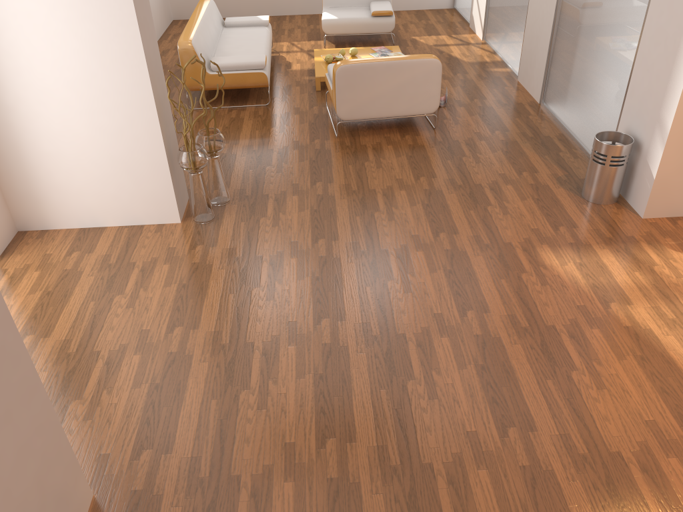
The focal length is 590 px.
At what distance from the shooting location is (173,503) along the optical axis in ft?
7.75

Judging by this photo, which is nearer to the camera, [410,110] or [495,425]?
[495,425]

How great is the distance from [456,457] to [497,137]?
337 cm

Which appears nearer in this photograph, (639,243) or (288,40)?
(639,243)

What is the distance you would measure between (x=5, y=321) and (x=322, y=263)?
2.08 m

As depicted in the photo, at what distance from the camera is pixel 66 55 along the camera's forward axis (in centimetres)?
344

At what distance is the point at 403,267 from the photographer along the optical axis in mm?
3622

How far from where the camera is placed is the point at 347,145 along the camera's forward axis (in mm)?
5106

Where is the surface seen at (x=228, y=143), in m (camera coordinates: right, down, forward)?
(-1.00, -1.00, 5.21)

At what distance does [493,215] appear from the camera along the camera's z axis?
13.4 ft

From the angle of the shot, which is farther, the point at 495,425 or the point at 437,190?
the point at 437,190

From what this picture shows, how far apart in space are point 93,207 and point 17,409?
240 cm

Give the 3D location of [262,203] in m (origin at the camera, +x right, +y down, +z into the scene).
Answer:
(-0.58, -0.39, 4.32)

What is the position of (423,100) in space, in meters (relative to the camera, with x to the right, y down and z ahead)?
(0.70, -1.34, 5.10)

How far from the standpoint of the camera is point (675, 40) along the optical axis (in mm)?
3537

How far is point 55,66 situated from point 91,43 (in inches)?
10.7

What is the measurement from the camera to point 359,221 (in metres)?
4.07

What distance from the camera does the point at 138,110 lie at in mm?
3647

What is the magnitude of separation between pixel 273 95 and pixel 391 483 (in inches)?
184

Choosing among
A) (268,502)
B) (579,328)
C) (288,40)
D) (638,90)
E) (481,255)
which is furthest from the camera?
(288,40)

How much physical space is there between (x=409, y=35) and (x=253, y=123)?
3.36 meters

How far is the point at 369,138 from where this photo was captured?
17.1ft

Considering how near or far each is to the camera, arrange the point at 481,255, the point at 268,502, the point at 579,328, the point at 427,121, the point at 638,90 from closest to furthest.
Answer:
the point at 268,502 < the point at 579,328 < the point at 481,255 < the point at 638,90 < the point at 427,121
